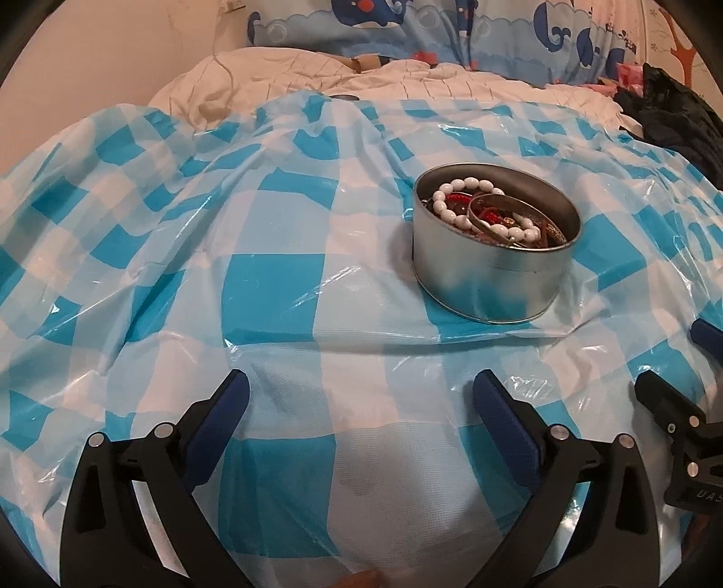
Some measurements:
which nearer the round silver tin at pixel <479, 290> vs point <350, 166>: The round silver tin at pixel <479, 290>
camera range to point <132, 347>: 5.1in
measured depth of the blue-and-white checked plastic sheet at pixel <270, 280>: 5.6in
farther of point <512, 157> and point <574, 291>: Point <512, 157>
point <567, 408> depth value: 3.8in
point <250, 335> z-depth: 5.2in
